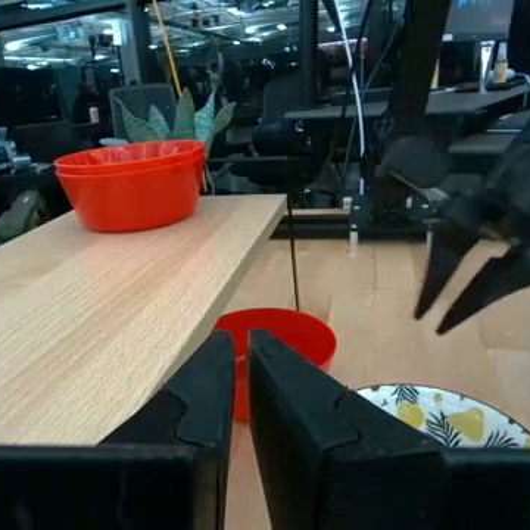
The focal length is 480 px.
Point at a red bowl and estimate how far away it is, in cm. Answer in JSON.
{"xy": [128, 200], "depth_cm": 35.5}
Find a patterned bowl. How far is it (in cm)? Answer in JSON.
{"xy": [460, 420], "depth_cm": 28.4}
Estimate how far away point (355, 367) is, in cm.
42.0
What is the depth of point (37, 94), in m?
3.53
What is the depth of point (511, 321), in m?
0.47
